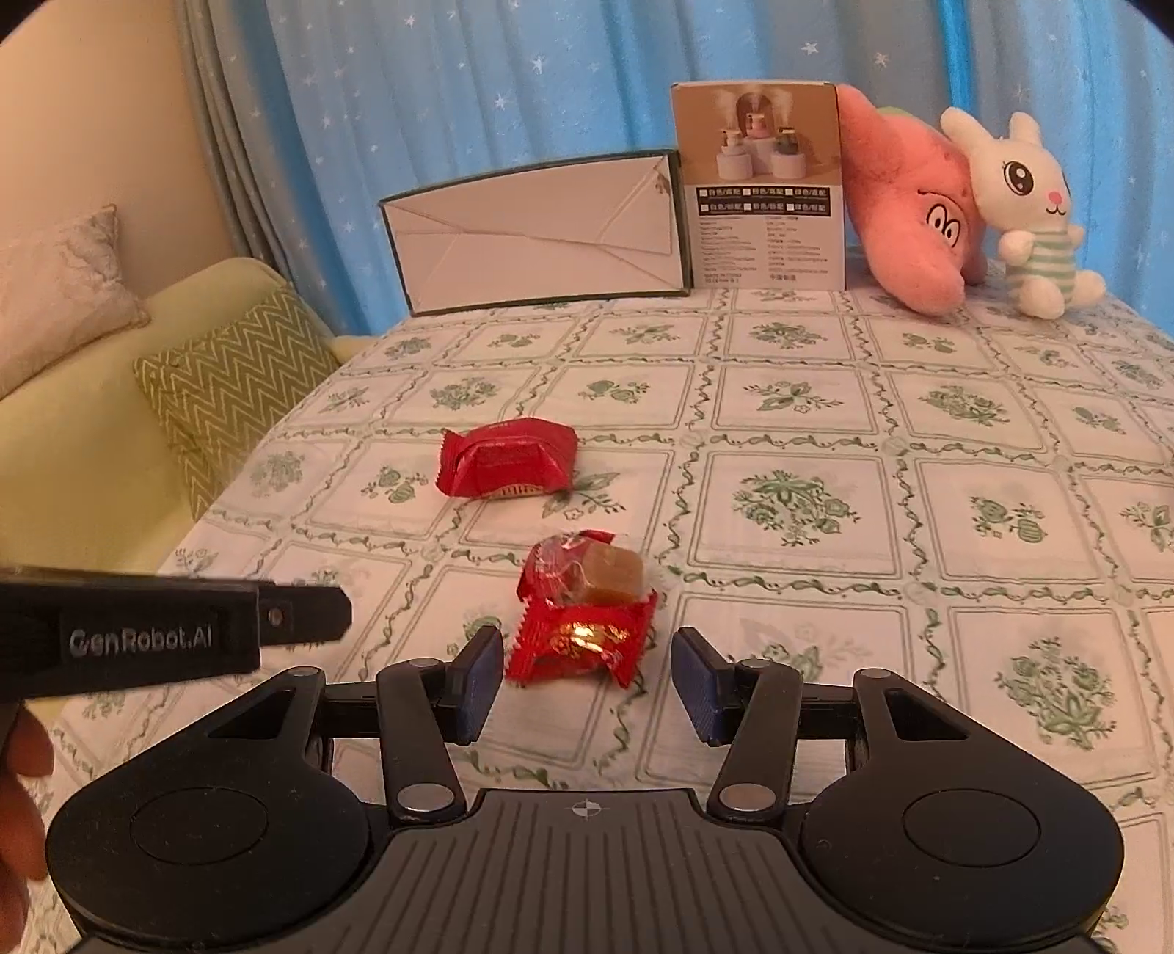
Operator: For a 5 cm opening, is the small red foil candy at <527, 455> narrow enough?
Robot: yes
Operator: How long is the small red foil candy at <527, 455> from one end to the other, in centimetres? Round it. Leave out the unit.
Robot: 6
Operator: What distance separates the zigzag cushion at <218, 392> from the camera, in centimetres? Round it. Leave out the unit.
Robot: 88
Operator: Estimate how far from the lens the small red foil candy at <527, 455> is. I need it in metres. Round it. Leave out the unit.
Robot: 0.25
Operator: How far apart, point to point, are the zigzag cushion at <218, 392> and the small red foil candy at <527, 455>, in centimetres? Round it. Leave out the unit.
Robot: 96
